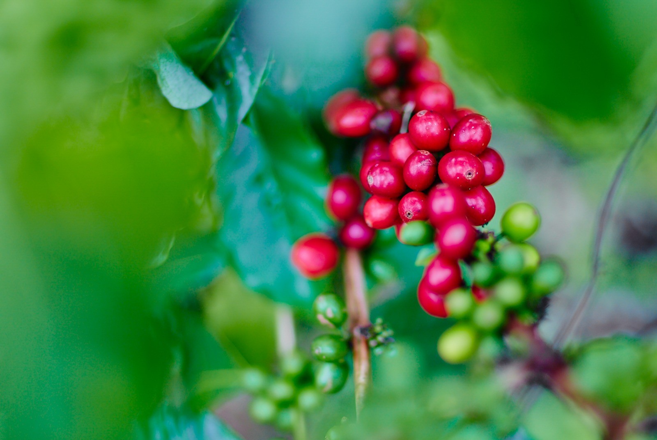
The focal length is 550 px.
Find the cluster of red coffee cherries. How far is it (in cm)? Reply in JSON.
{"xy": [409, 166], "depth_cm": 16.4}
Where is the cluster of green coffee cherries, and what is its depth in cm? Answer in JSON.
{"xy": [499, 286], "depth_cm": 15.2}
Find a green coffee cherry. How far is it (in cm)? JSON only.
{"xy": [458, 343], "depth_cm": 15.5}
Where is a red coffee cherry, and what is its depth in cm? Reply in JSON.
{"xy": [461, 169], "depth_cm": 15.6}
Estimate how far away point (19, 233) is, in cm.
14.2
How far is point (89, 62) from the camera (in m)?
0.200
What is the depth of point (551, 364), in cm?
14.7
